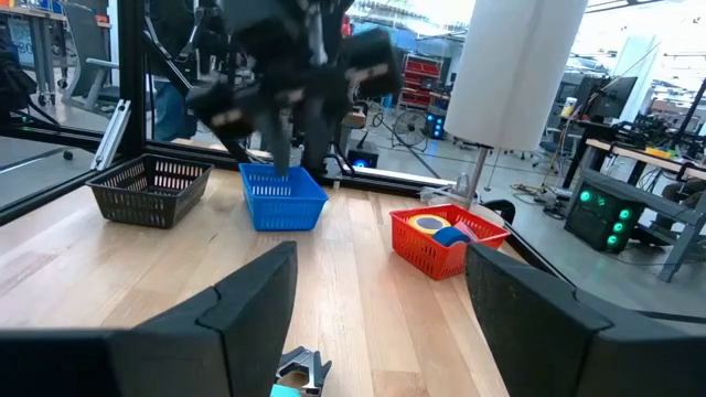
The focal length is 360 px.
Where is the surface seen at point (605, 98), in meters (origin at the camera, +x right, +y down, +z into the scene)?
(2.493, -0.979, 3.493)

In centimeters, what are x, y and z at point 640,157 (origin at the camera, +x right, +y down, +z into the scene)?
(226.1, -32.2, 278.0)

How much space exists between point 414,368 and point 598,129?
3963mm

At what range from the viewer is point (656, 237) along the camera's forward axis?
127.66 inches

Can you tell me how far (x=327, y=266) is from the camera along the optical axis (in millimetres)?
450

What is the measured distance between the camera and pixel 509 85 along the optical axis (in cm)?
50.7

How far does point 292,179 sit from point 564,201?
146.53 inches

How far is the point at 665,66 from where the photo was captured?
333.8 centimetres

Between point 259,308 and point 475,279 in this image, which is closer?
point 259,308

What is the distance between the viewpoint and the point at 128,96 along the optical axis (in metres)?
0.66

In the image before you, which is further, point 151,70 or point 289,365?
point 151,70

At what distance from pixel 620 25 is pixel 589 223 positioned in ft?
6.70

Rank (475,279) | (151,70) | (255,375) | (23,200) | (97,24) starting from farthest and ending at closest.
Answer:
(97,24), (151,70), (23,200), (475,279), (255,375)

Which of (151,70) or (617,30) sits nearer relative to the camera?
(151,70)

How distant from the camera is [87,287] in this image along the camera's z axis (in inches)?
13.28

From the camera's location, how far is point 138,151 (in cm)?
69.2

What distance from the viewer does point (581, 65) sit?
363.8cm

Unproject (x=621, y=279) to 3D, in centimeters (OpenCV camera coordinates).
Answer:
(197.0, 59.3, 259.2)

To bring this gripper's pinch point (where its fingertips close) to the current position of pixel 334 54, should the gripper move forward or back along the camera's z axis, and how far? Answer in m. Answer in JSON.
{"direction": "forward", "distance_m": 0.196}

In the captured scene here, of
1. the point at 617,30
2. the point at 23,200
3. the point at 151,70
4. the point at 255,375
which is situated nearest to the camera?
the point at 255,375

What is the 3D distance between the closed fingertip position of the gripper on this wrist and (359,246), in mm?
411

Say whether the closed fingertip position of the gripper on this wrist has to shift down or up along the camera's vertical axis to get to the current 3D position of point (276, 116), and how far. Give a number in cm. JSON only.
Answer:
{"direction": "up", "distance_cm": 9.0}

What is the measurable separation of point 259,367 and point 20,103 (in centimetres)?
87.5

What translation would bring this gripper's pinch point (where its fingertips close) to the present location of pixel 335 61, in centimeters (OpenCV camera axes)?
(-2.3, -13.2, 18.7)

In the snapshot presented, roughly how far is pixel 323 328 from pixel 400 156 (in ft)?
13.98

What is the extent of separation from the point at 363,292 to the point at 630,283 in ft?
9.77

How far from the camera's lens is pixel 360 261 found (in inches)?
18.77
